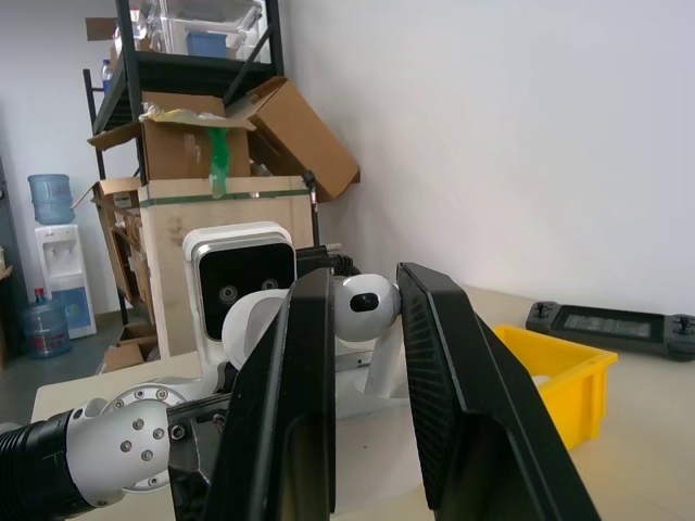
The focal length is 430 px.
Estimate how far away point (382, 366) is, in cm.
10.4
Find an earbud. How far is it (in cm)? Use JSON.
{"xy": [367, 301], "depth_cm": 9.6}
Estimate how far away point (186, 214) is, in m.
1.115
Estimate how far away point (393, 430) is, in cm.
10.2
